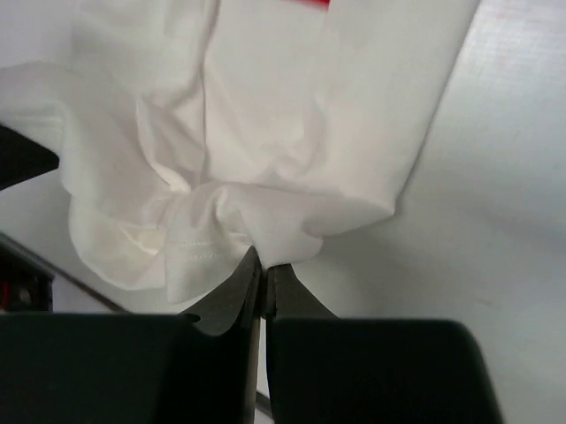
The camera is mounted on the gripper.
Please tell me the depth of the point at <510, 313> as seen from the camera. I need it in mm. 191 mm
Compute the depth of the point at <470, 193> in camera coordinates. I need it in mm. 185 mm
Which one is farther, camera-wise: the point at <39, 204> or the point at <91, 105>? The point at <39, 204>
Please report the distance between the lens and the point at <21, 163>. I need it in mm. 185 mm
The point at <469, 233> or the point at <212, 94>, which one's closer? The point at <469, 233>
